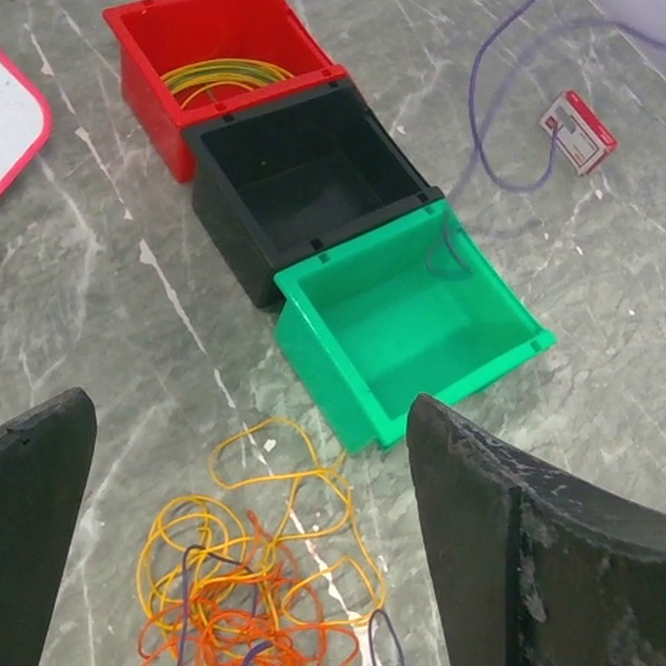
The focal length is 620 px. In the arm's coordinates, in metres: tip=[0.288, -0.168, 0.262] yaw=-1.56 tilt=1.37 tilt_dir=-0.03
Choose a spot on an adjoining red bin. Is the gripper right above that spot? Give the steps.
Adjoining red bin: pixel (232, 19)
Going straight down, the gripper lands at: (184, 545)
Offset right in the image ≈ 0.004 m
Offset up in the image ≈ 0.399 m
Image right, in the arm's axes = (cos(yaw), sin(yaw)) = (cos(-1.56), sin(-1.56)) = (0.011, -1.000)
Image up, in the arm's axes = (-sin(yaw), cos(yaw)) = (1.000, 0.011)
Move = offset right × image right + offset up × image up = 0.004 × (0.011, -1.000) + 0.399 × (1.000, 0.011) = (0.399, 0.000) m
Goal = tip + move = (0.288, -0.168) + (0.399, 0.000) = (0.687, -0.168) m
Distance to move = √(0.399² + 0.000²) = 0.399 m
Lined up (within 0.02 m)? 0.399 ≥ 0.02, so no
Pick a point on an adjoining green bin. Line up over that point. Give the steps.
Adjoining green bin: pixel (403, 323)
Going straight down, the gripper lands at: (184, 545)
Offset right in the image ≈ 0.152 m
Offset up in the image ≈ 0.163 m
Image right, in the arm's axes = (cos(yaw), sin(yaw)) = (cos(-1.56), sin(-1.56)) = (0.011, -1.000)
Image up, in the arm's axes = (-sin(yaw), cos(yaw)) = (1.000, 0.011)
Move = offset right × image right + offset up × image up = 0.152 × (0.011, -1.000) + 0.163 × (1.000, 0.011) = (0.165, -0.150) m
Goal = tip + move = (0.288, -0.168) + (0.165, -0.150) = (0.453, -0.318) m
Distance to move = √(0.165² + (-0.150)²) = 0.223 m
Lined up already (within 0.02 m)? 0.223 ≥ 0.02, so no
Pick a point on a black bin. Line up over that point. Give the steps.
Black bin: pixel (307, 179)
Going straight down, the gripper lands at: (184, 545)
Offset right in the image ≈ 0.079 m
Offset up in the image ≈ 0.288 m
Image right, in the arm's axes = (cos(yaw), sin(yaw)) = (cos(-1.56), sin(-1.56)) = (0.011, -1.000)
Image up, in the arm's axes = (-sin(yaw), cos(yaw)) = (1.000, 0.011)
Move = offset right × image right + offset up × image up = 0.079 × (0.011, -1.000) + 0.288 × (1.000, 0.011) = (0.289, -0.076) m
Goal = tip + move = (0.288, -0.168) + (0.289, -0.076) = (0.577, -0.244) m
Distance to move = √(0.289² + (-0.076)²) = 0.299 m
Lined up already (within 0.02 m)? 0.299 ≥ 0.02, so no
